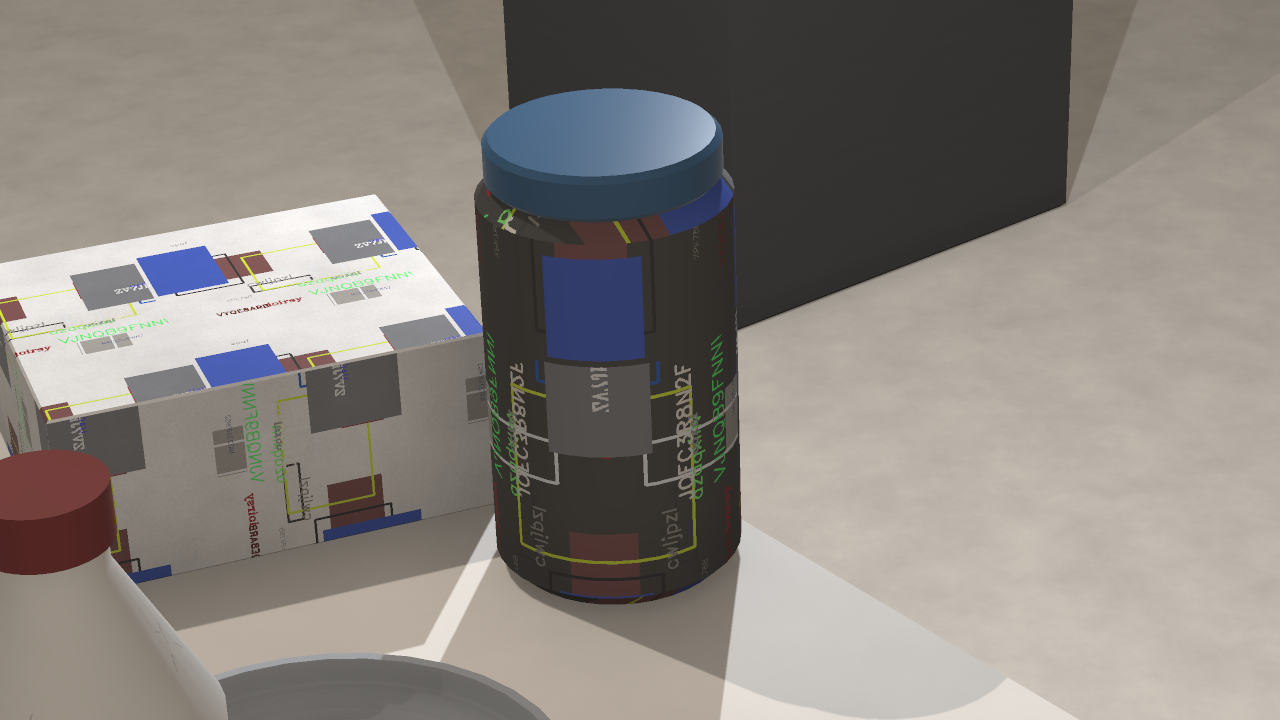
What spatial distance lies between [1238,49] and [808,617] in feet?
7.717

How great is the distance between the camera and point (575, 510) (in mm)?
902

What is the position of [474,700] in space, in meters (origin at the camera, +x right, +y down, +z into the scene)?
(-0.047, 0.097, 0.824)

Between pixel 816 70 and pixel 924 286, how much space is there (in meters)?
0.247

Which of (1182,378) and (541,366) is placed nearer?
(541,366)

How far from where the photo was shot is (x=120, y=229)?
281.8cm

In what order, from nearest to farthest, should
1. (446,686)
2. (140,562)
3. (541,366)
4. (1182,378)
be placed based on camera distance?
(446,686) < (541,366) < (140,562) < (1182,378)

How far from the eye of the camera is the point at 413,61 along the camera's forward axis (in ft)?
10.499

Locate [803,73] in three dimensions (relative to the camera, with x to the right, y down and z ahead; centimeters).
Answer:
(14.2, -24.9, 251.1)

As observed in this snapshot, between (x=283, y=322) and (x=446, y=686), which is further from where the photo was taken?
(x=283, y=322)

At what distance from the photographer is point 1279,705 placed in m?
2.019

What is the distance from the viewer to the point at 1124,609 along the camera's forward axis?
84.15 inches

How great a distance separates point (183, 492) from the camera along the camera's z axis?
93.6cm

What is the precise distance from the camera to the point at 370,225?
1.034 metres

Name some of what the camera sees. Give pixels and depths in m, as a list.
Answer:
- jar [610, 343]: 0.874 m

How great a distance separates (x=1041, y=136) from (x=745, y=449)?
0.543 metres

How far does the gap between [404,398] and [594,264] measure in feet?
0.388

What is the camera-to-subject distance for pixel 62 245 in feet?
9.149
